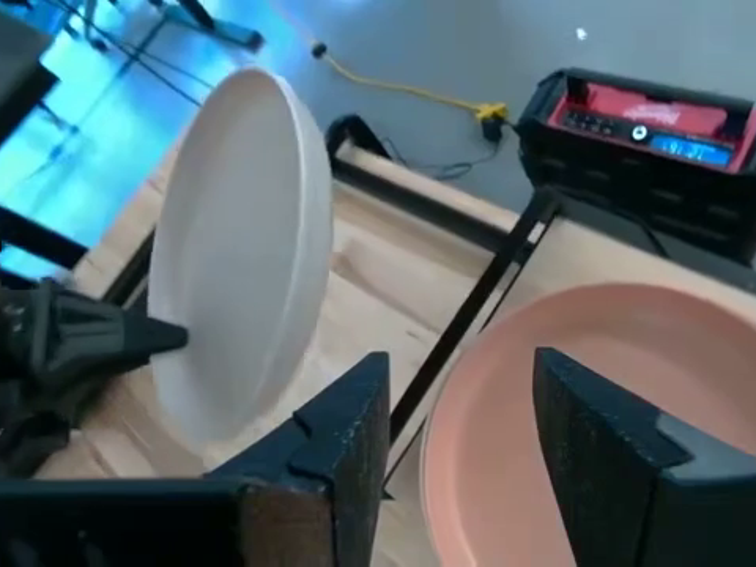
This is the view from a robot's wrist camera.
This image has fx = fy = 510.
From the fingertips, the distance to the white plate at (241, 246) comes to 8 inches.
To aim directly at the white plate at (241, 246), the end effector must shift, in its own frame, down.
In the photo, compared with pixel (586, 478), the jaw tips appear higher.
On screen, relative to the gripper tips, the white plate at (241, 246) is higher.
